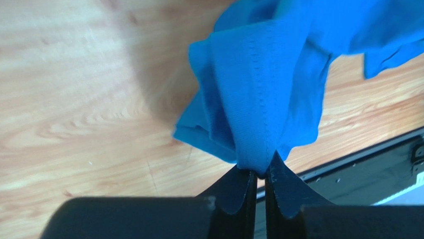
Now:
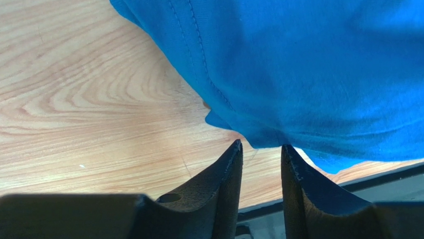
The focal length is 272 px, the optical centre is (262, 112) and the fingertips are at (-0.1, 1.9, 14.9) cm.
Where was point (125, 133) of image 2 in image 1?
[117, 139]
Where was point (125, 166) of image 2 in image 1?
[114, 163]
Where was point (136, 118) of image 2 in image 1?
[123, 129]
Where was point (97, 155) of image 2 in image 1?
[101, 155]
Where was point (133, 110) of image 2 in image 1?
[122, 124]
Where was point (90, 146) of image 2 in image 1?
[97, 148]
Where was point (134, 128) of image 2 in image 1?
[121, 136]
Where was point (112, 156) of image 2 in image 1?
[109, 155]
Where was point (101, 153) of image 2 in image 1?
[103, 153]
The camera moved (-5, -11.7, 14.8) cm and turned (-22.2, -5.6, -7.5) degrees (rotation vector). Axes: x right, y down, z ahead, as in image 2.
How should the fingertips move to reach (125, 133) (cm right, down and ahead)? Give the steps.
In image 1: (117, 139)
Lens distortion: small
Corrected for the turn = (117, 139) rotated by (22.2, 5.6, 7.5) degrees = (148, 15)
Parallax in y = 15 - 133 = -118 px
Pixels from centre = 15 - 112 = -97 px
Depth = (focal length * move down - pixels from centre * move ahead) / parallax = (272 * (-11.7) - (-97) * 14.8) / (-118) = (-3182.4 - (-1435.6)) / (-118) = -1746.8 / (-118) = 14.8 cm
Right of the camera = (x - centre x) * depth / focal length = (125 - 262) * 14.8 / 272 = -7.5 cm
Down from the camera = (y - centre y) * depth / focal length = (133 - 112) * 14.8 / 272 = 1.1 cm
Offset = (right, down, depth) - fingertips = (-7.5, 1.1, 14.8) - (-0.1, 1.9, 14.9) = (-7.4, -0.8, -0.1) cm
Would closing now pinch that exact spot? no
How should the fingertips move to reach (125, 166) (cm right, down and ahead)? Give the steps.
In image 1: (114, 163)
Lens distortion: small
Corrected for the turn = (114, 163) rotated by (22.2, 5.6, 7.5) degrees = (147, 39)
Parallax in y = 39 - 166 = -127 px
Pixels from centre = 39 - 112 = -73 px
Depth = (focal length * move down - pixels from centre * move ahead) / parallax = (272 * (-11.7) - (-73) * 14.8) / (-127) = (-3182.4 - (-1080.4)) / (-127) = -2102 / (-127) = 16.6 cm
Right of the camera = (x - centre x) * depth / focal length = (125 - 262) * 16.6 / 272 = -8.4 cm
Down from the camera = (y - centre y) * depth / focal length = (166 - 112) * 16.6 / 272 = 3.3 cm
Offset = (right, down, depth) - fingertips = (-8.4, 3.3, 16.6) - (-0.1, 1.9, 14.9) = (-8.3, 1.4, 1.7) cm
Would closing now pinch that exact spot? no
